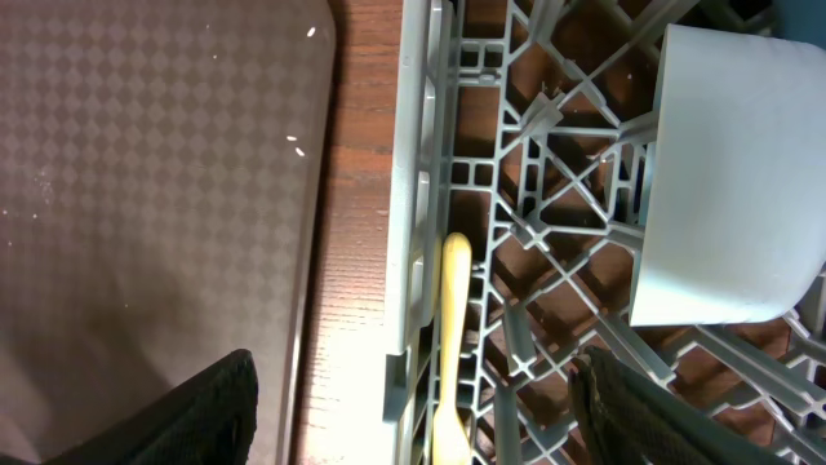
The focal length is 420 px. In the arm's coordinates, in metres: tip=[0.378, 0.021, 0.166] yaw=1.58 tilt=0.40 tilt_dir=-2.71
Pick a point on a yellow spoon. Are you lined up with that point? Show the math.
Yellow spoon: at (445, 433)
Going straight down, the gripper lands at: (454, 275)
Offset right in the picture ≈ -0.005 m
Offset up in the picture ≈ -0.102 m
Picture right, in the arm's axes = (cos(yaw), sin(yaw)) = (cos(1.58), sin(1.58)) = (-0.009, 1.000)
Picture up, in the arm's axes = (-sin(yaw), cos(yaw)) = (-1.000, -0.009)
Move = offset right × picture right + offset up × picture up = -0.005 × (-0.009, 1.000) + (-0.102) × (-1.000, -0.009) = (0.102, -0.004) m
Goal = tip + move = (0.378, 0.021) + (0.102, -0.004) = (0.480, 0.017) m
Distance to move = √(0.102² + (-0.004)²) = 0.102 m
Lined up (within 0.02 m)? 0.102 ≥ 0.02, so no
